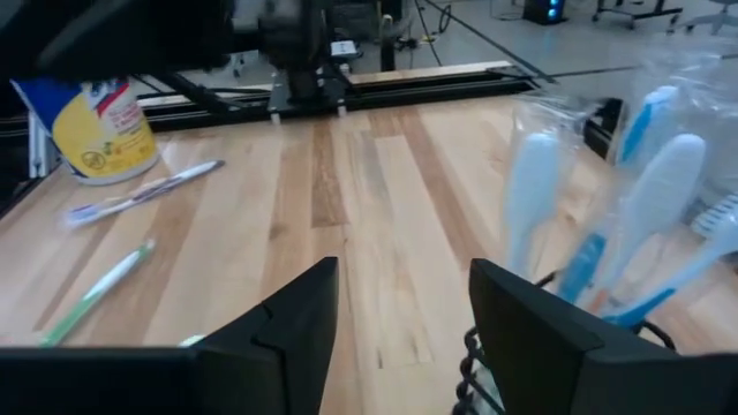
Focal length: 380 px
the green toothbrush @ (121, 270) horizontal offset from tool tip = Left: 24.0 cm.
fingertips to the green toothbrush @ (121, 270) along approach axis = 20.6 cm.
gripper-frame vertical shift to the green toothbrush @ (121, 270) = Down: 11.9 cm.
